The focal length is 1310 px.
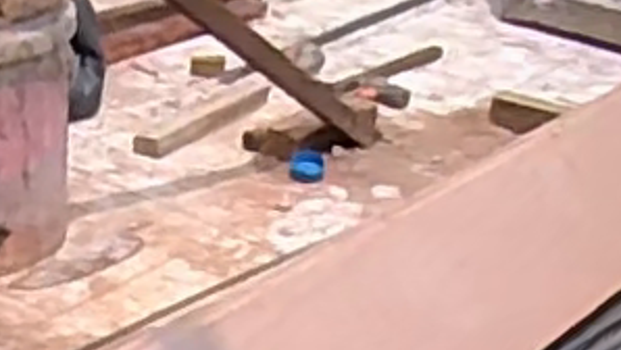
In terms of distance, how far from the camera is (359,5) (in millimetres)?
2804

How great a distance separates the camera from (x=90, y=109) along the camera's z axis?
2.265m

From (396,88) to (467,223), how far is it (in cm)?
95.9

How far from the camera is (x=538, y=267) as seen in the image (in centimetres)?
147.0

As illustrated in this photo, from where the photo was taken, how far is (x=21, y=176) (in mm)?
1725

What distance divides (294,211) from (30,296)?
43.1 centimetres

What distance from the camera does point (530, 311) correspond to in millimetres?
1419

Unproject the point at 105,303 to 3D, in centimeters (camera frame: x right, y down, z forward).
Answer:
(-26.9, 16.8, 171.7)

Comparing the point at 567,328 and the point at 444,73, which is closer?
the point at 567,328

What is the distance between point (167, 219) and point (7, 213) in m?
0.286

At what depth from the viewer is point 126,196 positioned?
6.619 ft

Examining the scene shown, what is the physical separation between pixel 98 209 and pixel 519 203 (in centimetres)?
72.3

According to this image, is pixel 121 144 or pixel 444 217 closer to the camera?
pixel 444 217

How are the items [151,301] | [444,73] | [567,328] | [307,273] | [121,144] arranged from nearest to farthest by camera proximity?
[307,273] < [567,328] < [151,301] < [121,144] < [444,73]

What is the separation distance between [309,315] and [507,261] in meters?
0.298

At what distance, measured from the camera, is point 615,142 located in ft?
5.512

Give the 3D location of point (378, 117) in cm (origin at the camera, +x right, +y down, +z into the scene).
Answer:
(11.8, -10.0, 228.2)

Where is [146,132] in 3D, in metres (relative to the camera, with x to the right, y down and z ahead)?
(-0.273, -0.071, 2.190)

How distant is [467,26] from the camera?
2.734m

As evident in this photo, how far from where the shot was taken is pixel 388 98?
2350mm

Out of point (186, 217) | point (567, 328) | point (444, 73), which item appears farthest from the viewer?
point (444, 73)

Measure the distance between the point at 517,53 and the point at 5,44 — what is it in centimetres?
126.0

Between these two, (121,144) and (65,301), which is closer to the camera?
(65,301)
